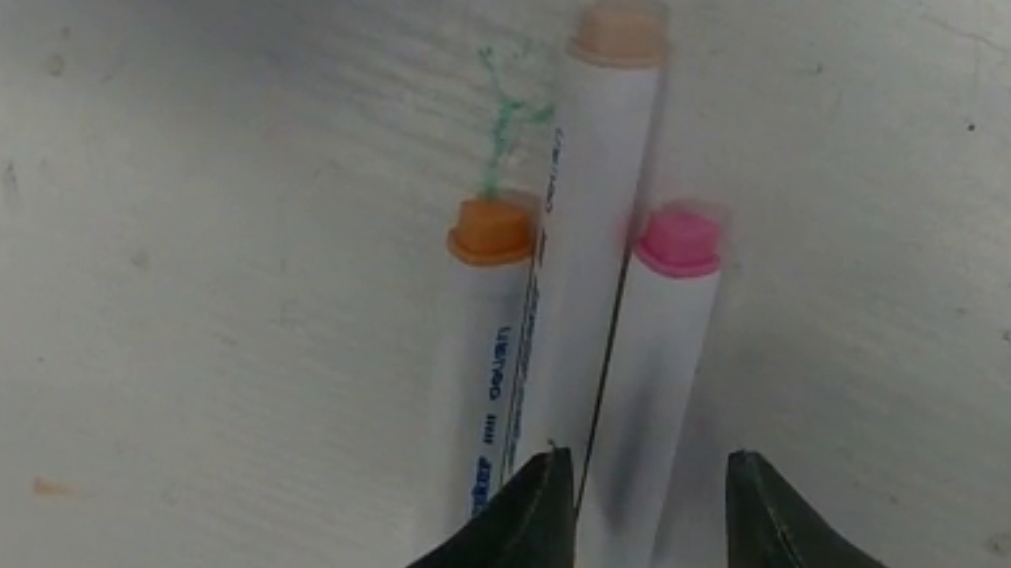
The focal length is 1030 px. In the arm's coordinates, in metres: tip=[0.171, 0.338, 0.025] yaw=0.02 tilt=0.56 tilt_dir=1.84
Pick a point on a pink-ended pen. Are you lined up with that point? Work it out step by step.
Pink-ended pen: at (669, 291)
Spot straight below the gripper: (660, 404)
Error right in the image ~ 0.001 m
Error up in the image ~ 0.018 m
Image right, in the arm's axes = (cos(yaw), sin(yaw)) = (cos(0.02), sin(0.02)) = (1.000, 0.020)
Image up, in the arm's axes = (-sin(yaw), cos(yaw)) = (-0.020, 1.000)
Move = error right * image right + error up * image up = 0.001 * (1.000, 0.020) + 0.018 * (-0.020, 1.000) = (0.001, 0.018) m
Goal = tip + move = (0.171, 0.338) + (0.001, 0.018) = (0.172, 0.356) m
Length of the move = sqrt(0.001**2 + 0.018**2) = 0.018 m
Lined up (within 0.02 m)? 0.018 < 0.02, so yes
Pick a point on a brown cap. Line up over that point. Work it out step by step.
Brown cap: at (622, 30)
Spot straight below the gripper: (660, 404)
Error right in the image ~ -0.006 m
Error up in the image ~ 0.056 m
Image right, in the arm's axes = (cos(yaw), sin(yaw)) = (cos(0.02), sin(0.02)) = (1.000, 0.020)
Image up, in the arm's axes = (-sin(yaw), cos(yaw)) = (-0.020, 1.000)
Move = error right * image right + error up * image up = -0.006 * (1.000, 0.020) + 0.056 * (-0.020, 1.000) = (-0.007, 0.056) m
Goal = tip + move = (0.171, 0.338) + (-0.007, 0.056) = (0.164, 0.394) m
Length of the move = sqrt((-0.007)**2 + 0.056**2) = 0.056 m
Lined up already (within 0.02 m)? 0.056 >= 0.02, so no
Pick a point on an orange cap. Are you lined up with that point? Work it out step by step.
Orange cap: at (493, 231)
Spot straight below the gripper: (660, 404)
Error right in the image ~ -0.025 m
Error up in the image ~ 0.027 m
Image right, in the arm's axes = (cos(yaw), sin(yaw)) = (cos(0.02), sin(0.02)) = (1.000, 0.020)
Image up, in the arm's axes = (-sin(yaw), cos(yaw)) = (-0.020, 1.000)
Move = error right * image right + error up * image up = -0.025 * (1.000, 0.020) + 0.027 * (-0.020, 1.000) = (-0.026, 0.026) m
Goal = tip + move = (0.171, 0.338) + (-0.026, 0.026) = (0.145, 0.364) m
Length of the move = sqrt((-0.026)**2 + 0.026**2) = 0.037 m
Lined up (within 0.02 m)? 0.037 >= 0.02, so no
